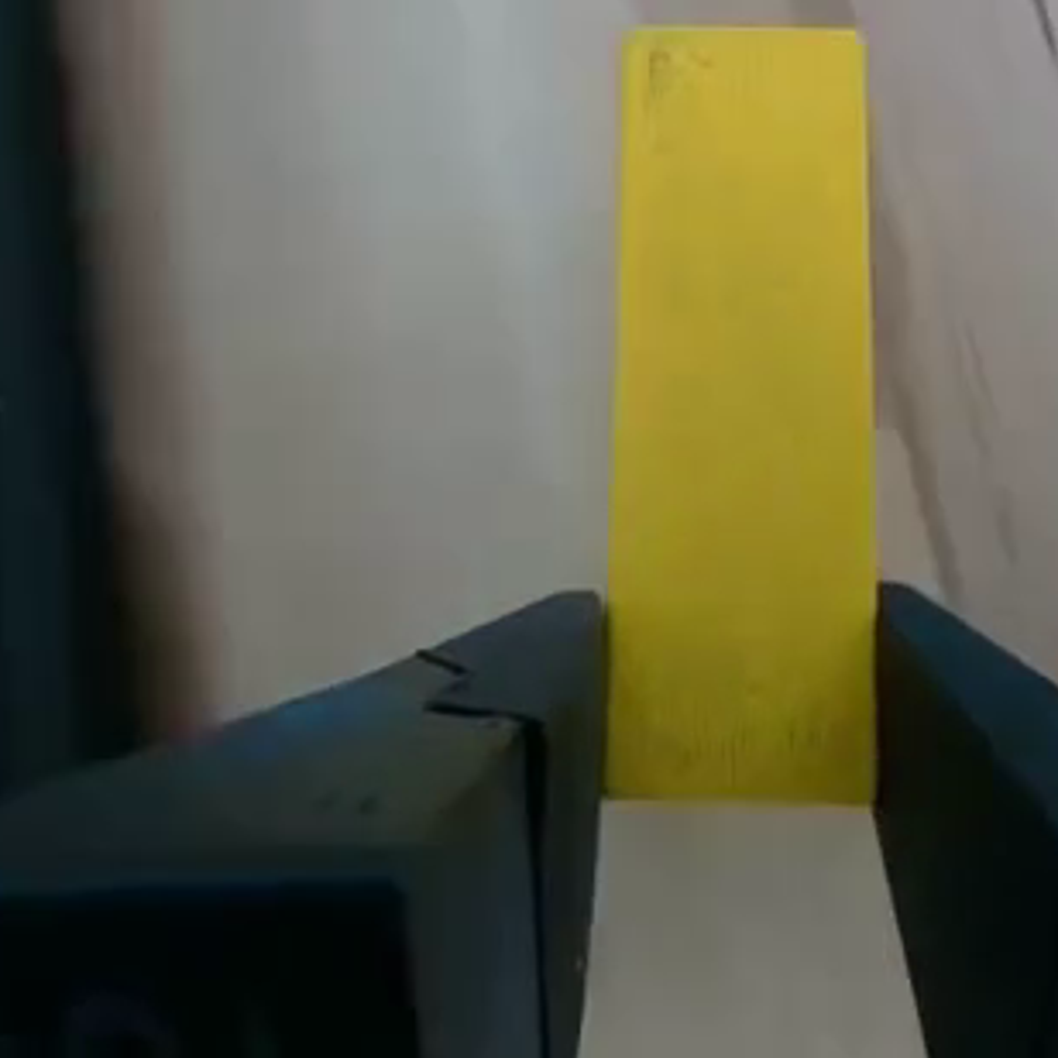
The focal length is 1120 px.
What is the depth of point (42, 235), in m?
0.14
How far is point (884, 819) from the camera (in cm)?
9.8
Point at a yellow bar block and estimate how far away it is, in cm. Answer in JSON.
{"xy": [736, 389], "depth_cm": 9.1}
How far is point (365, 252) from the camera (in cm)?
13.9
